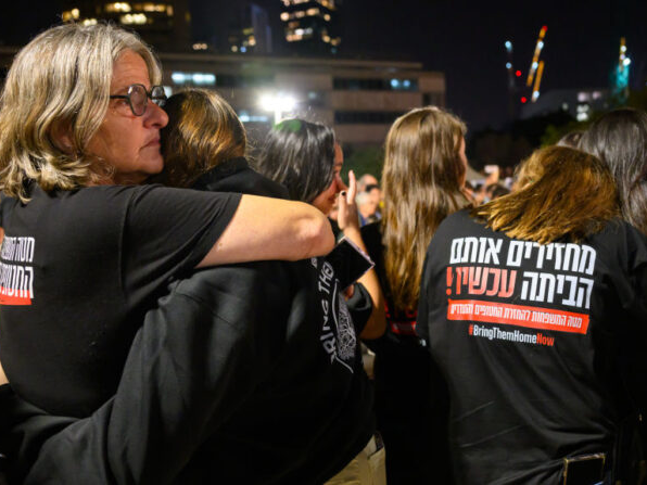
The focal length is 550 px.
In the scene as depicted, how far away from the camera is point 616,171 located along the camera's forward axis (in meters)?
2.34

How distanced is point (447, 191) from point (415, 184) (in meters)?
0.15

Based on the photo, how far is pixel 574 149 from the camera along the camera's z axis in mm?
2077

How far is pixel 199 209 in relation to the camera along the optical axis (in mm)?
1120

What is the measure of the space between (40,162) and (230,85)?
61028 mm

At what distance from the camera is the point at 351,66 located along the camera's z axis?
215 feet

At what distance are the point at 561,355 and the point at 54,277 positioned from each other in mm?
1568

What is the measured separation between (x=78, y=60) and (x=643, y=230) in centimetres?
210

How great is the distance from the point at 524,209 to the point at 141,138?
4.33ft

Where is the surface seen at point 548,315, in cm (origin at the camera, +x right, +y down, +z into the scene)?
(75, 24, 186)

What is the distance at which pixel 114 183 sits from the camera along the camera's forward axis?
1.39 meters

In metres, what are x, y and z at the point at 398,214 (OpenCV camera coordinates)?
(0.34, -0.13, 2.48)

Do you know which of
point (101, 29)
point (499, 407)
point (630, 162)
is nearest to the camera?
point (101, 29)

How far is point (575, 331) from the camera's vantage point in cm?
184

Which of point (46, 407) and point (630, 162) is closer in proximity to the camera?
point (46, 407)

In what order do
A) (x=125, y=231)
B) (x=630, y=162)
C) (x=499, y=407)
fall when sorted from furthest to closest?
(x=630, y=162) → (x=499, y=407) → (x=125, y=231)

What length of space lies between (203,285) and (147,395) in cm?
24

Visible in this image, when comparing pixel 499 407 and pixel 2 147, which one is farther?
pixel 499 407

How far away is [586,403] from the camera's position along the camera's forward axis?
6.10 feet

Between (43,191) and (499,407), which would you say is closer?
(43,191)

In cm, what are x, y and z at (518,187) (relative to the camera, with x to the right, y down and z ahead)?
(75, -21, 213)

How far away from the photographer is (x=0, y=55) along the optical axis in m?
52.5

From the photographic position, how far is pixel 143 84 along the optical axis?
1367mm
